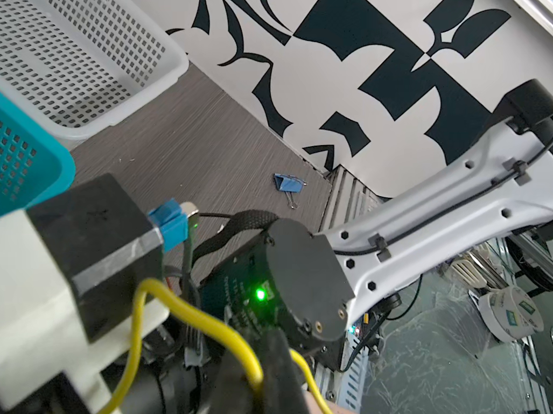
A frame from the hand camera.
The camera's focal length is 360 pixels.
point (393, 363) camera depth: 0.66m
point (393, 363) ↔ point (19, 311) distance: 0.67m
point (298, 95) to point (149, 231) dist: 0.71m
camera-to-point (149, 231) distance: 0.10m
closest to lens, point (293, 232) or point (476, 10): Point (293, 232)
